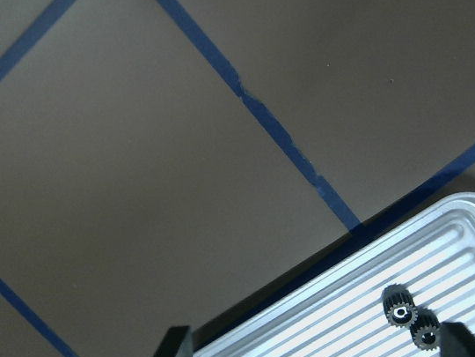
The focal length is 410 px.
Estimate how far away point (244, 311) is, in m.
0.298
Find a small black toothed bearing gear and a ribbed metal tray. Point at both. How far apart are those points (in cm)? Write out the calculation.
Small black toothed bearing gear: pixel (399, 308), depth ≈ 28.0 cm
Ribbed metal tray: pixel (325, 342), depth ≈ 29.6 cm
Offset across the image ≈ 5.7 cm
Depth offset = 29.6 - 28.0 = 1.6 cm
Straight-line distance = √(offset across the image² + depth offset²) = √(5.7² + 1.6²) = 5.9 cm
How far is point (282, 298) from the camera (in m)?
0.286
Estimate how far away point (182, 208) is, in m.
0.281
